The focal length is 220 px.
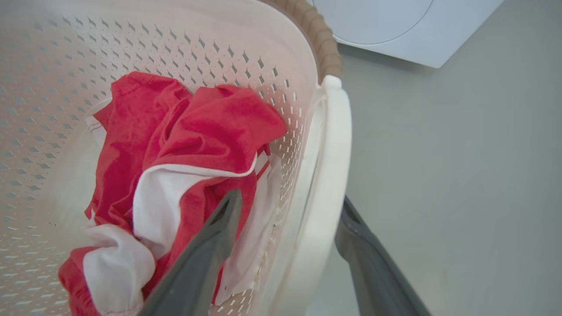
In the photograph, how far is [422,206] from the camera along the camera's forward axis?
0.213 metres

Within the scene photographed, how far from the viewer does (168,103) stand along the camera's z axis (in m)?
0.191

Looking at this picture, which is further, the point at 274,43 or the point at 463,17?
the point at 463,17

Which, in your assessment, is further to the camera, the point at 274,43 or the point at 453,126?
the point at 453,126

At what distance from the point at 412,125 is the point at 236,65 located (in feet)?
0.629

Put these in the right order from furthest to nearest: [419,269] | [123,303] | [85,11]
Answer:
[419,269]
[85,11]
[123,303]

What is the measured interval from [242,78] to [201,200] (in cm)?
9.6

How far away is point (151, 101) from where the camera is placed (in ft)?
0.653

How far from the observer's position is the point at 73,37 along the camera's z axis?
167mm

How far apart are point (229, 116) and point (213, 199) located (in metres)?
0.054

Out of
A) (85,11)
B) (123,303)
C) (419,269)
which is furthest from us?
(419,269)

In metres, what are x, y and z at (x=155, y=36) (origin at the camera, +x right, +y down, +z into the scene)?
(-0.099, -0.109, 0.165)

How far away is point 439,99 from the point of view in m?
0.239

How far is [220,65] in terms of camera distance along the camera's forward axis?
0.540 ft

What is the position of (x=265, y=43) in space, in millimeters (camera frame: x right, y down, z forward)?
(-10, -82, 133)

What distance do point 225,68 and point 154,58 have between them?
0.071 metres

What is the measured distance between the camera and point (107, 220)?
6.26 inches

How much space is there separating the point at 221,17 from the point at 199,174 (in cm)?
10.2

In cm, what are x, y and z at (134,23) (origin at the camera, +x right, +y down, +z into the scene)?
(-11.2, -11.5, 15.9)

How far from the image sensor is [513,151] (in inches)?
8.91

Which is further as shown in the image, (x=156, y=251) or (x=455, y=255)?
(x=455, y=255)

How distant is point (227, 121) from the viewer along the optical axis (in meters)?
0.139
